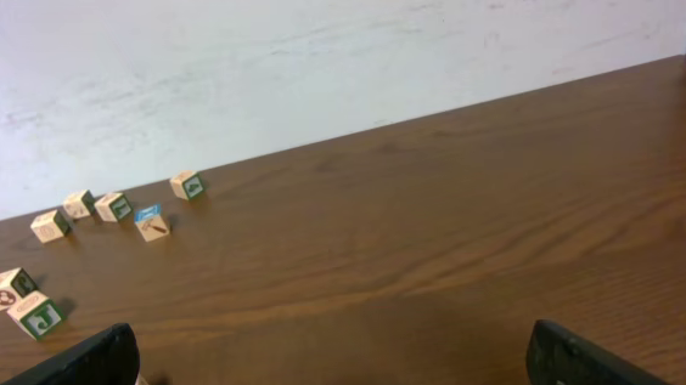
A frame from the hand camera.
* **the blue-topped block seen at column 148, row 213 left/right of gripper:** left
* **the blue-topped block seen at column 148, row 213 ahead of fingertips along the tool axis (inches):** 13.6
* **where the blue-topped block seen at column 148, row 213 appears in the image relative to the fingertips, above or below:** above
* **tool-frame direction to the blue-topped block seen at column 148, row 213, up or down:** down
